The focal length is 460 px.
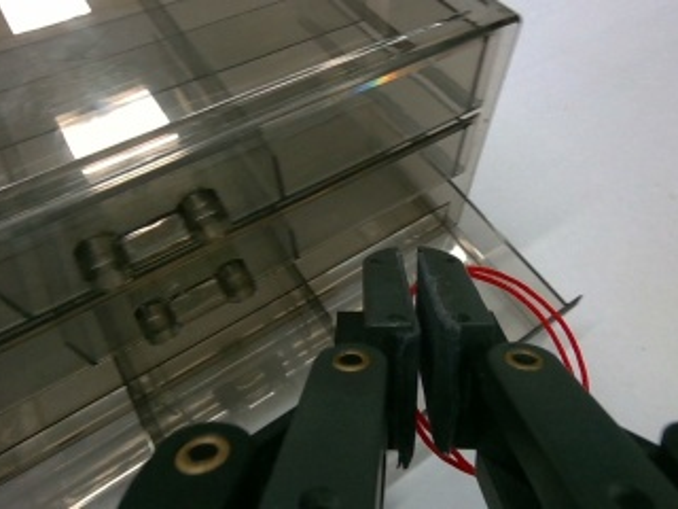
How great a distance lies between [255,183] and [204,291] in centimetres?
3.8

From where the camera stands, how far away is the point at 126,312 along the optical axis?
0.445ft

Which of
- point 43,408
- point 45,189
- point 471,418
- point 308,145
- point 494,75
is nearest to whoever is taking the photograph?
point 471,418

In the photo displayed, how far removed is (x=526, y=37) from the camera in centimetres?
30.2

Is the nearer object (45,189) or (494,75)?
(45,189)

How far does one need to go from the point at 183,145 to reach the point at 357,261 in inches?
4.45

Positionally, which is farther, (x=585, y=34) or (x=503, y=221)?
(x=585, y=34)

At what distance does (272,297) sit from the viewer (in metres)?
0.192

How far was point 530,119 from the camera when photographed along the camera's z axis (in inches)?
10.10

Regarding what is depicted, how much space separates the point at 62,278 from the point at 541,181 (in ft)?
0.697

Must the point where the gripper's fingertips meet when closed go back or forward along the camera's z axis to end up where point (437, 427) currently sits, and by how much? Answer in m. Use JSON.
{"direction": "back", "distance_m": 0.029}

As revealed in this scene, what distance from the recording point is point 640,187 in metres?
0.228

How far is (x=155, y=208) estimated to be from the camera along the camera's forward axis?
0.112m

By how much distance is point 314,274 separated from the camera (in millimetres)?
201

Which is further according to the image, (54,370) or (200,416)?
(200,416)

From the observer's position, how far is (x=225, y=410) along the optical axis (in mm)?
173

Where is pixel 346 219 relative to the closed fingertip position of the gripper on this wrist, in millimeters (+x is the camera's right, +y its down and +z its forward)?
(-15, -19, 53)

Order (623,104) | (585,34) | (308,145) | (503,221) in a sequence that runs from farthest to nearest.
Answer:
(585,34) → (623,104) → (503,221) → (308,145)

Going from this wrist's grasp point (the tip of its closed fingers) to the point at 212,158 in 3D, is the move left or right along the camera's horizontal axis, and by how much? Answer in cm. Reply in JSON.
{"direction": "left", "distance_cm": 4.8}

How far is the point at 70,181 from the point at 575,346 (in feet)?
0.579

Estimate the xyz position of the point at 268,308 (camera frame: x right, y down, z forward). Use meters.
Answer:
(-0.029, 0.022, 0.192)

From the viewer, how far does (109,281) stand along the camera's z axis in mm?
107

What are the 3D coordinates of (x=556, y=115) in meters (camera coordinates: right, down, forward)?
(0.127, -0.081, 0.259)

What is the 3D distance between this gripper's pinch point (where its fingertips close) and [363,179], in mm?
52

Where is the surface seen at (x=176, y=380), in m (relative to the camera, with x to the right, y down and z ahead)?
(-0.062, 0.048, 0.180)

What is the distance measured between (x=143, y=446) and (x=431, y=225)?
0.147 metres

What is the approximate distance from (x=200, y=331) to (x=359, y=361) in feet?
0.409
